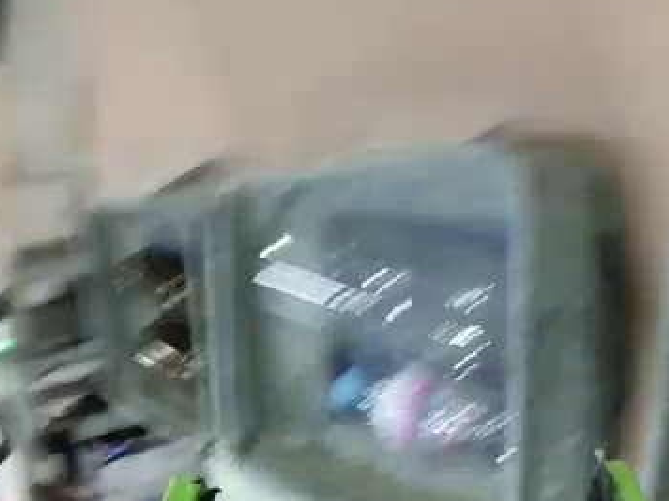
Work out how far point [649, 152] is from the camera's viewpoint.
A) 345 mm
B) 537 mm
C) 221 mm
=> A)
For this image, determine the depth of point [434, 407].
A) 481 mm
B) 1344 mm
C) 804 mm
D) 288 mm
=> A)
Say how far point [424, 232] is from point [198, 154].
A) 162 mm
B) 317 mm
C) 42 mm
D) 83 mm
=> B)
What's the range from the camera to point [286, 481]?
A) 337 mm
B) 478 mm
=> B)
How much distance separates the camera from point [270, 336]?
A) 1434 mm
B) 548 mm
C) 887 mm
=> B)
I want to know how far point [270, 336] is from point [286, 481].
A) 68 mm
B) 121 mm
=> B)
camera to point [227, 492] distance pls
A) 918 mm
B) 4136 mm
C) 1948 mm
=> A)
